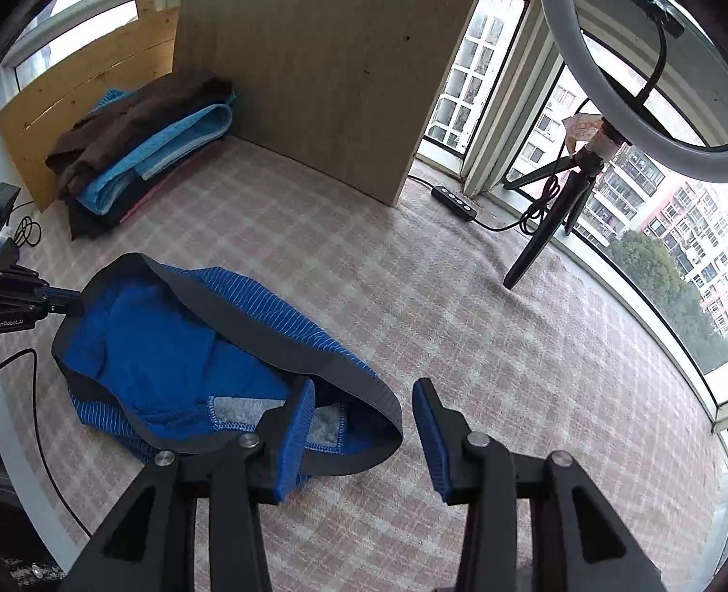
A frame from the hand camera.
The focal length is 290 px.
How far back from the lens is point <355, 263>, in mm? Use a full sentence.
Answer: From the lens, point <355, 263> is about 305 mm away.
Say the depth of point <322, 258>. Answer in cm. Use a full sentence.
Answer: Along the camera's viewing axis, point <322, 258> is 30.1 cm out.
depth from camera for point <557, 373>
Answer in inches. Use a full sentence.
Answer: The z-distance from the camera to point <557, 373> is 10.7 in.
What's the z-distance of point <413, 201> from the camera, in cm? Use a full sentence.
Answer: Point <413, 201> is at a depth of 37.0 cm.
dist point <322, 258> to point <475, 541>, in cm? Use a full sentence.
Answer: The 3D distance between point <322, 258> and point <475, 541> comes to 28.3 cm.
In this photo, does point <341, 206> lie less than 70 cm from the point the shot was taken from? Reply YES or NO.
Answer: YES
